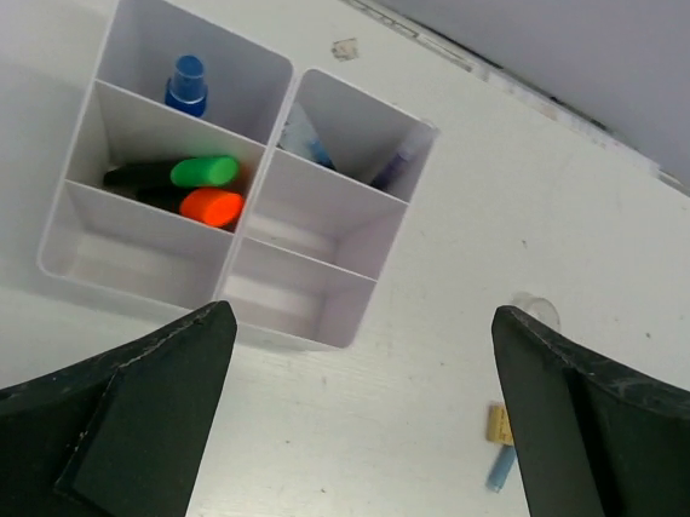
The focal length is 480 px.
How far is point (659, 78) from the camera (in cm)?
52.9
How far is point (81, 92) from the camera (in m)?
0.343
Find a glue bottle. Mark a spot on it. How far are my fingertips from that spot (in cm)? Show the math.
Where the fingertips would meet: at (361, 314), depth ≈ 14.9 cm
Glue bottle: at (185, 82), depth ≈ 24.8 cm
Forward = object depth − fingertip depth = 24.8 − 14.9 = 9.9 cm
Right of the fingertips ≈ -9.6 cm
Down from the fingertips ≈ -11.1 cm
Straight-line distance = √(forward² + right² + down²) = √(9.9² + (-9.6)² + (-11.1)²) = 17.7 cm
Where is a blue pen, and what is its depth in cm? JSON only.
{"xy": [502, 469], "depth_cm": 42.7}
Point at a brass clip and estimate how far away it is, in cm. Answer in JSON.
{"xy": [498, 423], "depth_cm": 43.0}
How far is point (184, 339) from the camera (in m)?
0.116
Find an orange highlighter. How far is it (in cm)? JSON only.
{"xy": [213, 206], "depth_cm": 27.2}
